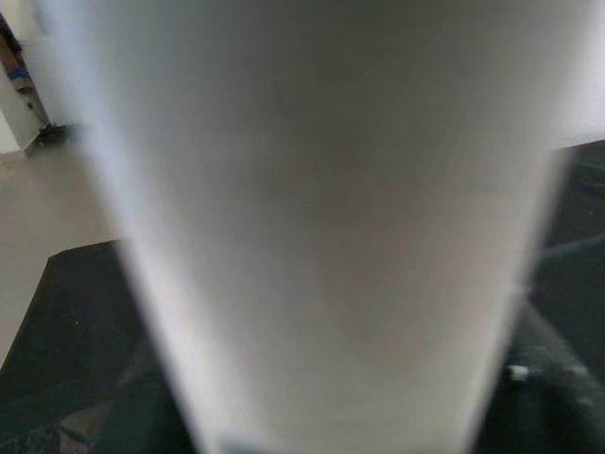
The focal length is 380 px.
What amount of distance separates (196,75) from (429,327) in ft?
0.156

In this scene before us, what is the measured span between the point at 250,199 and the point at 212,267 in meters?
0.012

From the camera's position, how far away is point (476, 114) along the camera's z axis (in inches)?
1.62

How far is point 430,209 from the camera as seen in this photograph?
0.045 metres

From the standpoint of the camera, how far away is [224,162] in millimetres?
46

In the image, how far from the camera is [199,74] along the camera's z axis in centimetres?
4.2

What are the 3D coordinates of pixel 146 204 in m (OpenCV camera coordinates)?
(-0.020, -0.002, 0.050)

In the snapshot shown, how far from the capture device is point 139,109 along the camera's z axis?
0.044m

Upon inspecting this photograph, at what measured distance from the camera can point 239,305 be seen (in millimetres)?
54

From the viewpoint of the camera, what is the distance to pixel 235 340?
5.6cm

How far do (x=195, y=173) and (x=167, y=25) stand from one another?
1.6 cm

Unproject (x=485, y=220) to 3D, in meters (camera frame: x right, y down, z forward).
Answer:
(0.023, 0.000, 0.048)

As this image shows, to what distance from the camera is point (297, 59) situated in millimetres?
40

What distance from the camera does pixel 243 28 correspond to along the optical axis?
4.1cm

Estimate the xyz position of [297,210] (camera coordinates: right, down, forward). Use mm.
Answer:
(-1, -1, 46)

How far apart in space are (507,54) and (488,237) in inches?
0.88
